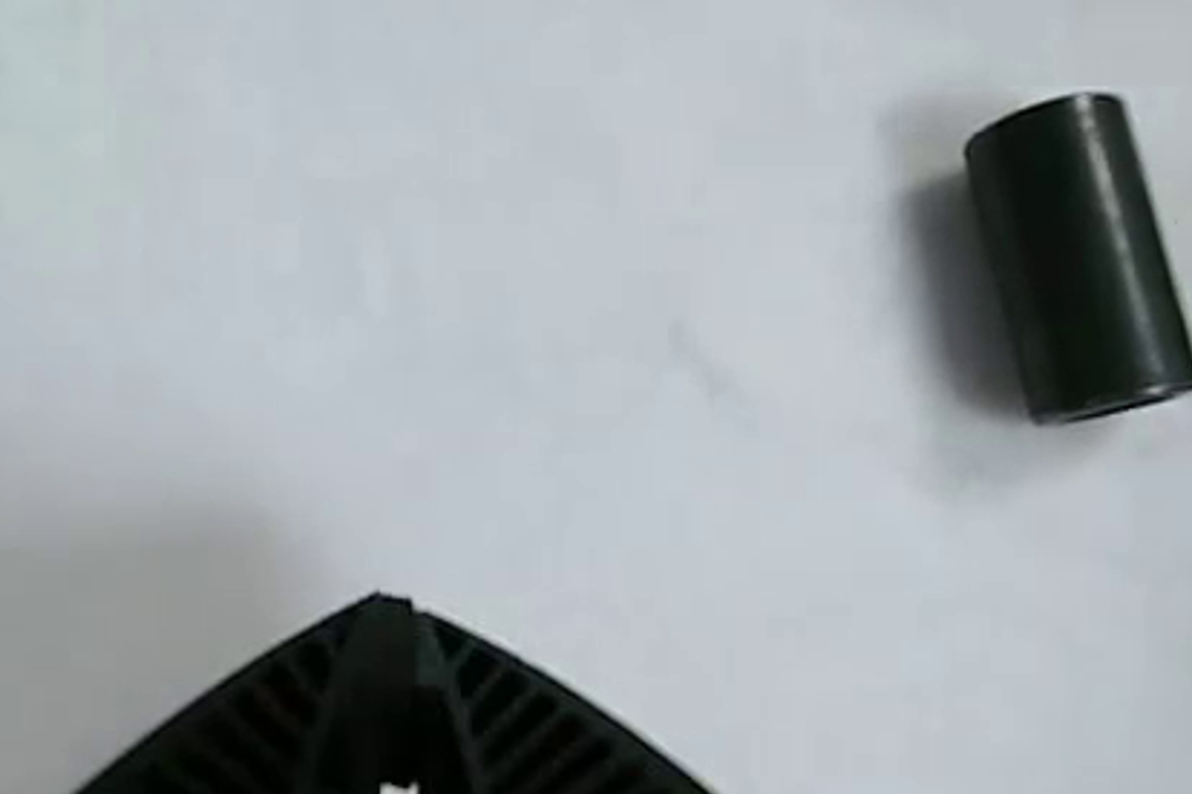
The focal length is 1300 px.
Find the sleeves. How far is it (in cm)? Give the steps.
Position in the image: (1086, 260)
Opposite edges: (1033, 104), (1118, 409)
Size in the image = sqrt((1118 - 1033)^2 + (409 - 104)^2) = 317 px
Real size: about 3.5 cm
Distance from the camera = focal length * real size / size in the image = 1300 * 3.5 / 317 = 14.4 cm
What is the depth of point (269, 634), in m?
0.155
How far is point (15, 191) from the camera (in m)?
0.163
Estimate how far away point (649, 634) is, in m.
0.154
